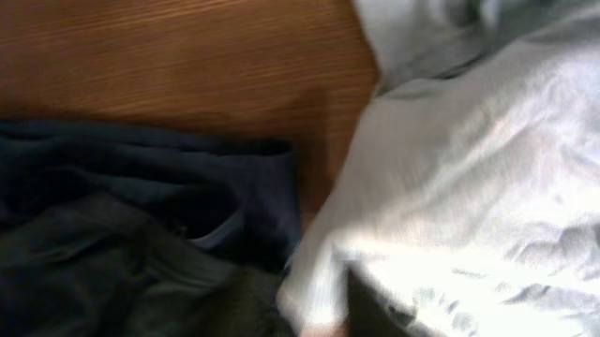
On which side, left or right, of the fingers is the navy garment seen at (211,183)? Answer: Left.
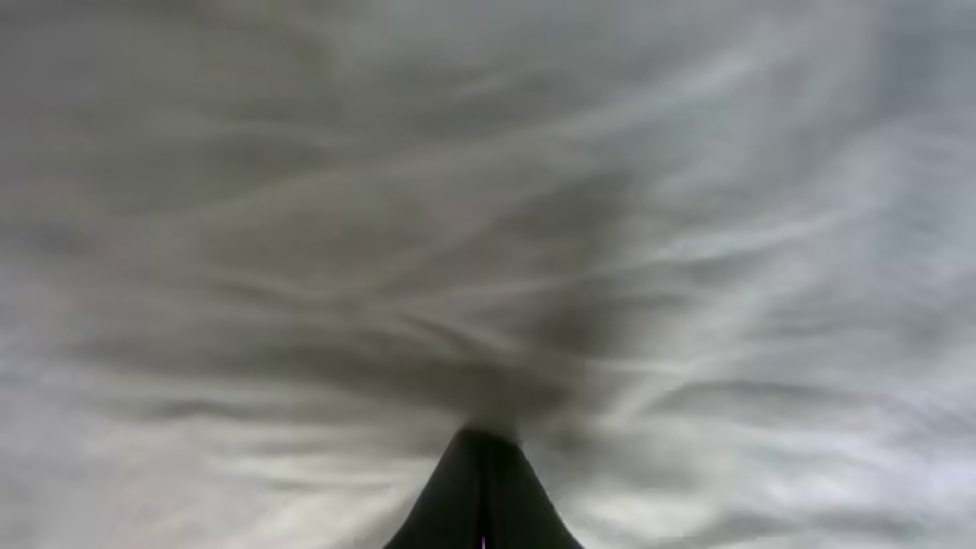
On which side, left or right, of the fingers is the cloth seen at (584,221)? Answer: Right.
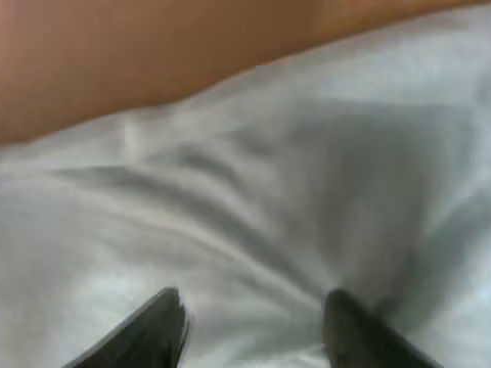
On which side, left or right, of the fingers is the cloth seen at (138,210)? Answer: Left.
